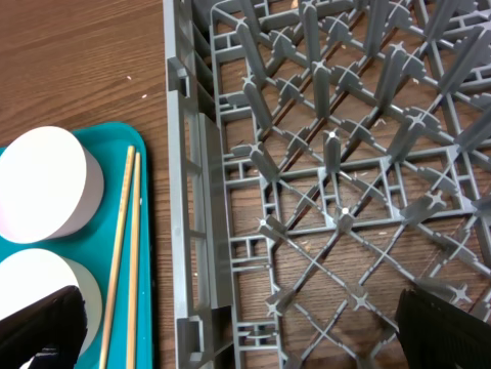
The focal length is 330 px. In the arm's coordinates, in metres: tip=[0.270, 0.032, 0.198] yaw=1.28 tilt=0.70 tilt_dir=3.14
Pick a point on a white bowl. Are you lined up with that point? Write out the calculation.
White bowl: at (45, 185)
Spot straight below the gripper: (297, 278)
Offset right in the picture ~ -0.264 m
Offset up in the picture ~ 0.093 m
Picture right, in the arm's axes = (cos(yaw), sin(yaw)) = (cos(1.28), sin(1.28)) = (0.287, 0.958)
Picture up, in the arm's axes = (-sin(yaw), cos(yaw)) = (-0.958, 0.287)
Move = offset right * picture right + offset up * picture up = -0.264 * (0.287, 0.958) + 0.093 * (-0.958, 0.287) = (-0.165, -0.226) m
New position = tip + move = (0.270, 0.032) + (-0.165, -0.226) = (0.105, -0.194) m
Distance to move = sqrt((-0.165)**2 + (-0.226)**2) = 0.280 m
Lined up (within 0.02 m)? 0.280 >= 0.02, so no
